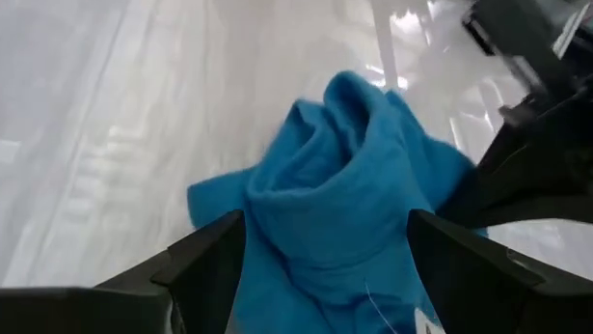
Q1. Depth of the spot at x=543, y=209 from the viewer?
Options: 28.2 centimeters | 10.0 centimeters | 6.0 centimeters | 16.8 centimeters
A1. 16.8 centimeters

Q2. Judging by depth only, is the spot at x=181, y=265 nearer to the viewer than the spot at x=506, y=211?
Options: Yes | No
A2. Yes

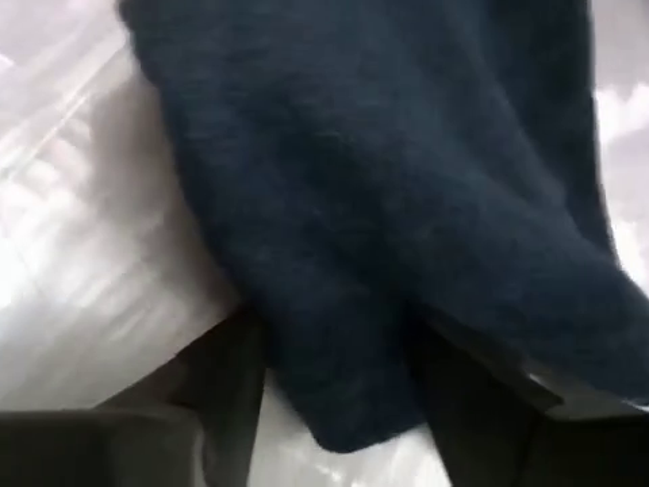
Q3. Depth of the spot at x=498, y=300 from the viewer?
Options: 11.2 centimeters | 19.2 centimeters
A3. 11.2 centimeters

